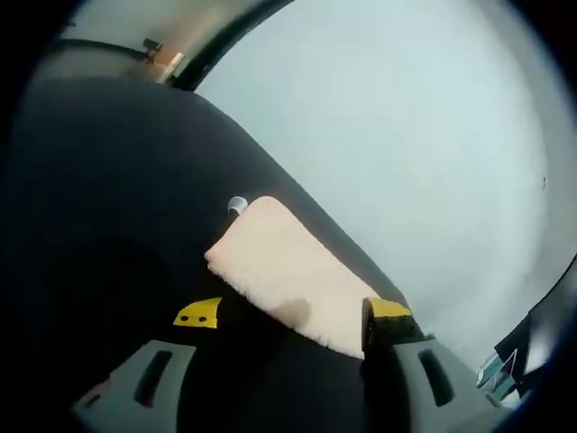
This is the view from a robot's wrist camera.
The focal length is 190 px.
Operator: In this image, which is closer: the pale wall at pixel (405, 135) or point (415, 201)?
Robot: The pale wall at pixel (405, 135).
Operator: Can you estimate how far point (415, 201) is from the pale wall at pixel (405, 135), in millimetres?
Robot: 228mm.
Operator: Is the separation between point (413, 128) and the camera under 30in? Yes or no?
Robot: Yes.
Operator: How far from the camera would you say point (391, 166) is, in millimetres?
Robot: 534mm.
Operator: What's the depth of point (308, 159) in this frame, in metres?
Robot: 0.551m.
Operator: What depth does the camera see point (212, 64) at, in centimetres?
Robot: 41.0cm.
